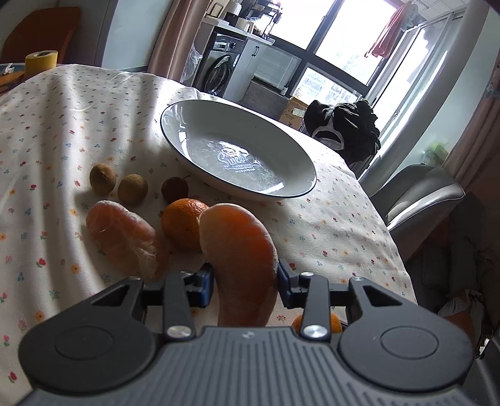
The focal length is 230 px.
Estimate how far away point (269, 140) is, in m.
0.349
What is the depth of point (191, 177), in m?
0.243
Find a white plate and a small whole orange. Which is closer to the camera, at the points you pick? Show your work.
White plate: pixel (237, 151), depth ≈ 31.7 cm
Small whole orange: pixel (179, 217), depth ≈ 15.9 cm
Compare the depths: 15.9 < 31.7
Closer to the camera: small whole orange
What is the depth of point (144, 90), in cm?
35.7
